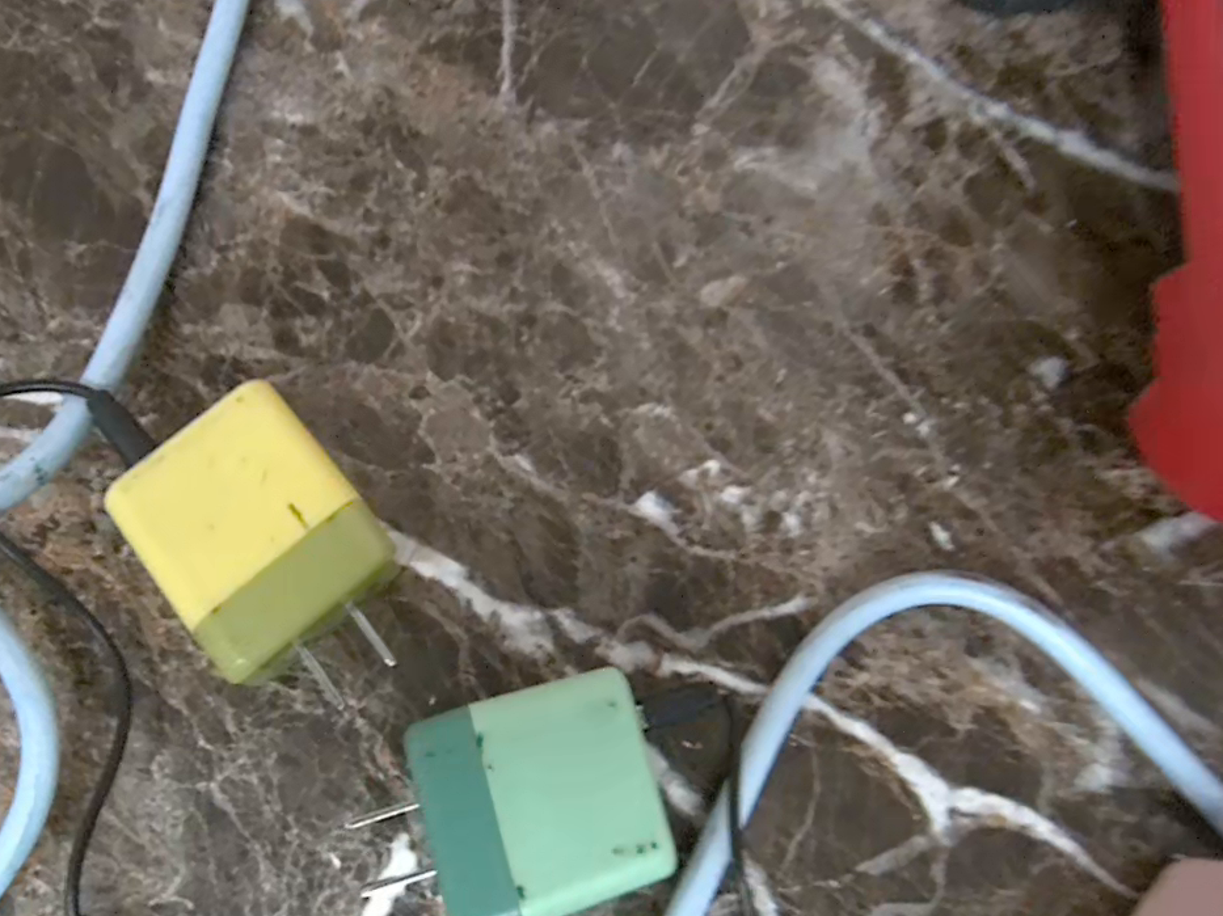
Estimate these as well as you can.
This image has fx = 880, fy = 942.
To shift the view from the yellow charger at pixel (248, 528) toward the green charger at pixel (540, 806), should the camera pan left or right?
right
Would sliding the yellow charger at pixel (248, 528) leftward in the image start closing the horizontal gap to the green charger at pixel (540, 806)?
no
